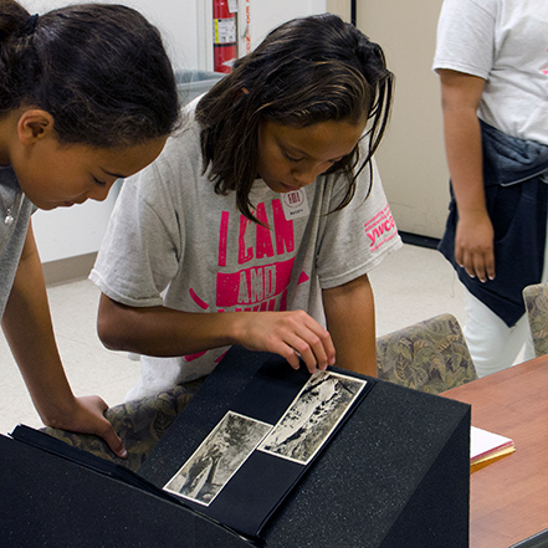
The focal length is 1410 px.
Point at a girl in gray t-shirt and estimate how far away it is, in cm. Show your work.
Position in the image: (259, 216)
Opposite edges: (154, 392), (359, 34)
Size in pixels = sqrt((359 - 154)^2 + (392 - 34)^2) = 413 px
True size ≈ 63.3 cm
Distance = focal length * true size / size in pixels = 1410 * 63.3 / 413 = 216.1 cm
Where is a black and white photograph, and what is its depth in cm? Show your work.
Position in the image: (312, 416)
Opposite edges: (276, 455), (349, 377)
Size in pixels = sqrt((349 - 276)^2 + (455 - 377)^2) = 107 px
True size ≈ 13.3 cm
Distance = focal length * true size / size in pixels = 1410 * 13.3 / 107 = 175.3 cm
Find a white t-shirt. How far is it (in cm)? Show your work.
Position in the image: (231, 246)
Opposite edges: (92, 271), (393, 224)
Size in pixels = sqrt((393 - 92)^2 + (271 - 224)^2) = 305 px
True size ≈ 48.0 cm
Distance = focal length * true size / size in pixels = 1410 * 48.0 / 305 = 221.9 cm
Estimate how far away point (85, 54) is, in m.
1.687
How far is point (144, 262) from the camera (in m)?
2.149
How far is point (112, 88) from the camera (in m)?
1.687
